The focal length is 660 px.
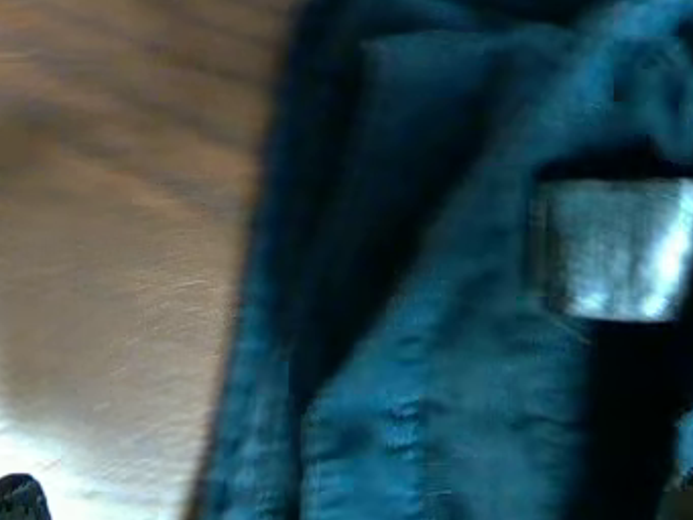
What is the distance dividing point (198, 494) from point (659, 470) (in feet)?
0.42

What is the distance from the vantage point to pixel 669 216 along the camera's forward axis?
163 mm

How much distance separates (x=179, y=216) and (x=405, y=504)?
97 millimetres

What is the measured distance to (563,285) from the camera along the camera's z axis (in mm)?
173

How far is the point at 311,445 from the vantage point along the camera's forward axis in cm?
16.3

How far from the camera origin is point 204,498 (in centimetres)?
17.8

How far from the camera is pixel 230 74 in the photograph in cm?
18.0

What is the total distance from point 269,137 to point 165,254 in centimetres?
4.3

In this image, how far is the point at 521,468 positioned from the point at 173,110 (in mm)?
136

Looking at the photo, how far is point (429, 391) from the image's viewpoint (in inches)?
6.94

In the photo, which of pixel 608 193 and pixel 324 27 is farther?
pixel 324 27

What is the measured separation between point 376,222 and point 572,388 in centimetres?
7.4

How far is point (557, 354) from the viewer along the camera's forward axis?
184 millimetres

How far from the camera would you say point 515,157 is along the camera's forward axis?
0.17 metres

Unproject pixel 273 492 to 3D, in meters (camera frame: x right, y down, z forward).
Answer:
(-0.020, 0.064, 0.180)

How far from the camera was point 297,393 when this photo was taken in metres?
0.18

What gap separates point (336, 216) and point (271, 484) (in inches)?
2.97

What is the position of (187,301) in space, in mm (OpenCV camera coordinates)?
(-42, 11, 177)

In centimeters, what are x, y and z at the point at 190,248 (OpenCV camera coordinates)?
(-4.2, -0.3, 17.7)
